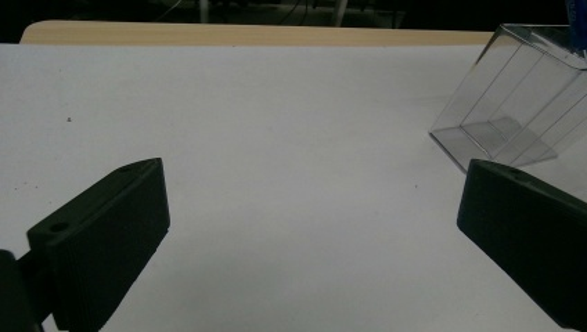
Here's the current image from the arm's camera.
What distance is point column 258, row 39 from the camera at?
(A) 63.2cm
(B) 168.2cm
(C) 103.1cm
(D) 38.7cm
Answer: (D) 38.7cm
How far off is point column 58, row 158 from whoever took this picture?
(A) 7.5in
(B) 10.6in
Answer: (A) 7.5in
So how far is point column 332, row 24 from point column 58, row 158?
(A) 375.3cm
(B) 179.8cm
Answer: (B) 179.8cm
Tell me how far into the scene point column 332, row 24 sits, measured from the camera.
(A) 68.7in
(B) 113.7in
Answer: (A) 68.7in
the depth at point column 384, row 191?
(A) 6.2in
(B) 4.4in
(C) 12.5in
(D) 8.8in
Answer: (D) 8.8in
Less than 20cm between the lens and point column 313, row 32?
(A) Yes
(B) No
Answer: (B) No
